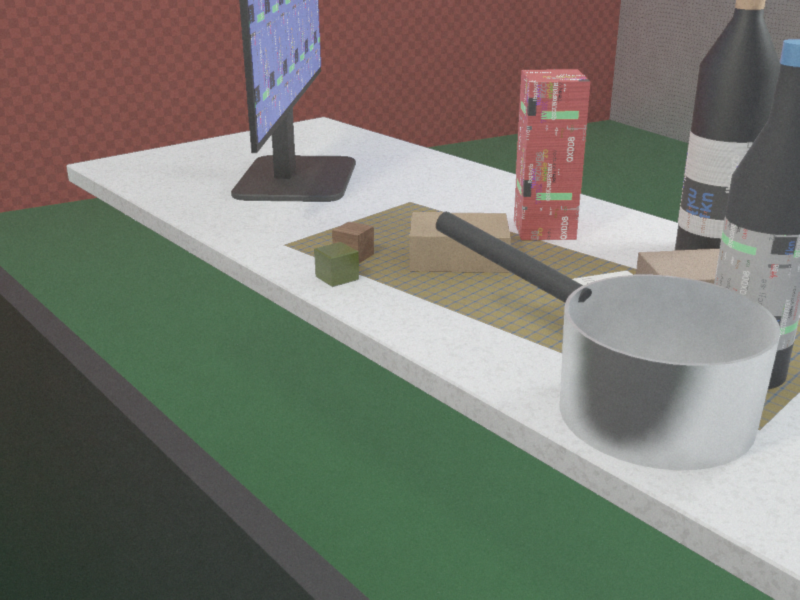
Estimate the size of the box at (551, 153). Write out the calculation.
True span ~ 21.4 cm
Endpoints: (547, 239), (556, 70)
Apparent span = sqrt((556 - 547)**2 + (239 - 70)**2) = 169 px
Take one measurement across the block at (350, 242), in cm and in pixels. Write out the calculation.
True span ~ 5.1 cm
Endpoints: (332, 242), (373, 242)
Apparent span = 373 - 332 = 41 px
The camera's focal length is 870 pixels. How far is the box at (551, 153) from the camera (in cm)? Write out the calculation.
Depth = focal length * true span / apparent span = 870 * 21.4 / 169 = 110.2 cm
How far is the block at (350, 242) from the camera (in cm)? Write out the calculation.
Depth = focal length * true span / apparent span = 870 * 5.1 / 41 = 108.2 cm
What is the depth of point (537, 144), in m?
1.085
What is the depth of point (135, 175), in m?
1.414
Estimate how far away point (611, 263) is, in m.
1.067
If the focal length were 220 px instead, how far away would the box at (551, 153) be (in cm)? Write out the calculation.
Depth = focal length * true span / apparent span = 220 * 21.4 / 169 = 27.9 cm
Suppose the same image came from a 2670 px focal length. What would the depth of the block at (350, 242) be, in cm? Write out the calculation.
Depth = focal length * true span / apparent span = 2670 * 5.1 / 41 = 332.1 cm
